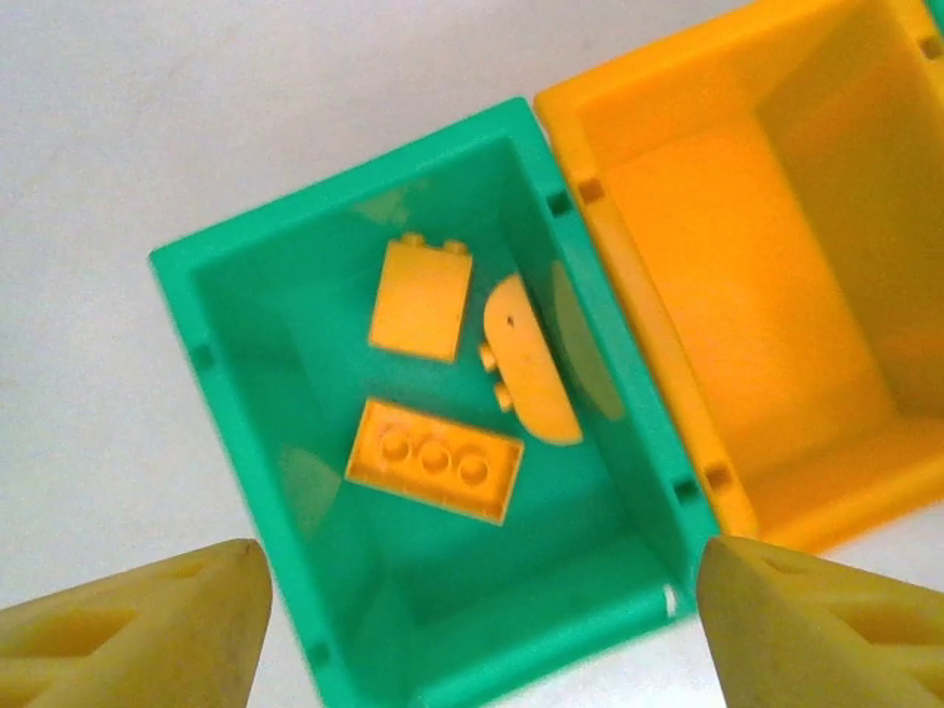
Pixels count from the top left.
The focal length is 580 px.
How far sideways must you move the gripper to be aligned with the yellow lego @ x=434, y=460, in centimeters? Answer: Looks like 1.7 centimeters to the left.
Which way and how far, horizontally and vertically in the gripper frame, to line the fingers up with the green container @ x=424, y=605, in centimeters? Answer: Move the gripper 2.2 centimeters to the left and 12.1 centimeters down.
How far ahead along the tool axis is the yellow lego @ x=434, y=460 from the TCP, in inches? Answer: About 4.6 inches along the axis.
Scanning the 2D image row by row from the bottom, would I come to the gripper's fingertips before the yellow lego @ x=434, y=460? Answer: Yes.
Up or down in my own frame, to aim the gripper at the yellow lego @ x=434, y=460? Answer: In the gripper's frame, the vertical direction toward the yellow lego @ x=434, y=460 is down.
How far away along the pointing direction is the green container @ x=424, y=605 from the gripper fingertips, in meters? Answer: Roughly 0.097 meters ahead of the tips.
